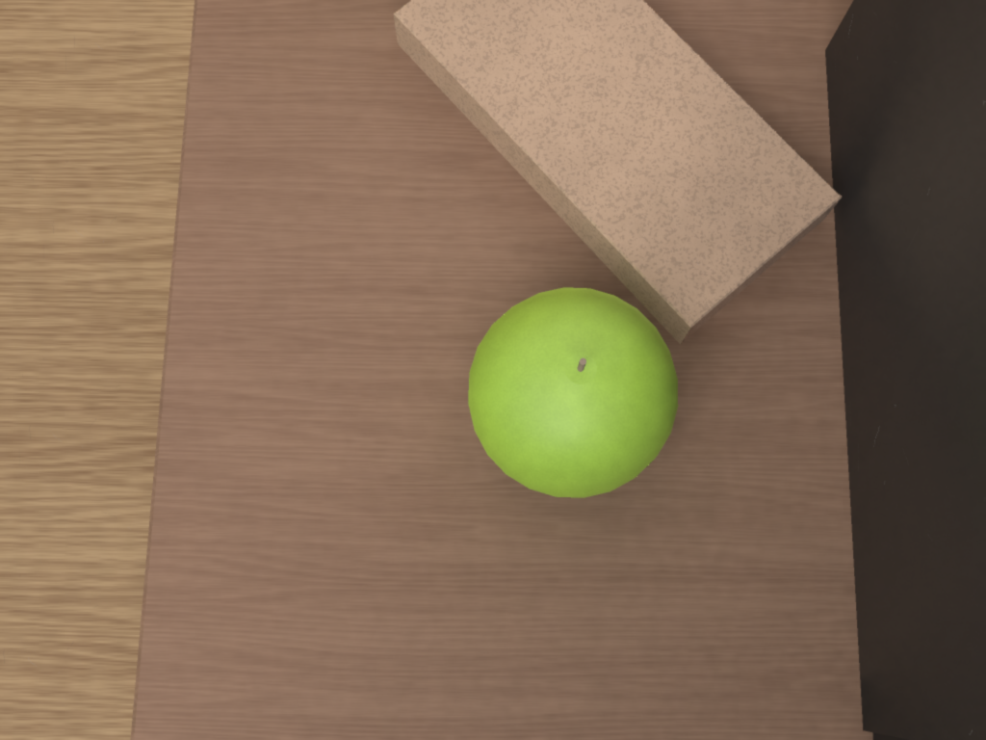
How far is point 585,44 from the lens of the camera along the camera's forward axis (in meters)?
0.501

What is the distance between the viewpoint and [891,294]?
43.6 centimetres

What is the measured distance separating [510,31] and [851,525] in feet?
0.860

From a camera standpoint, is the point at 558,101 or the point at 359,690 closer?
the point at 359,690

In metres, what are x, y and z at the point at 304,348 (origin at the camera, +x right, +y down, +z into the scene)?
(-0.083, -0.010, 0.493)

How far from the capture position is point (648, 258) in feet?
1.562

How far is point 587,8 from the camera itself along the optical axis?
50.5 centimetres

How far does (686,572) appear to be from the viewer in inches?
18.54

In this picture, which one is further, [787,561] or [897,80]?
[787,561]

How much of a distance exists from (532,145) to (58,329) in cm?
78.5

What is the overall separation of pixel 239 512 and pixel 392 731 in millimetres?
111

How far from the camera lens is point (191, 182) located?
512 mm

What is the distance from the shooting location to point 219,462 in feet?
1.576

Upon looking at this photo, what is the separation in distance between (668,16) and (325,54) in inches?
6.45

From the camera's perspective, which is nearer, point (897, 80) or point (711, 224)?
point (897, 80)

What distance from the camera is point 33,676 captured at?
1.043 metres

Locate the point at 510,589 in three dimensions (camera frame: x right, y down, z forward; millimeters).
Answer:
(7, 91, 469)
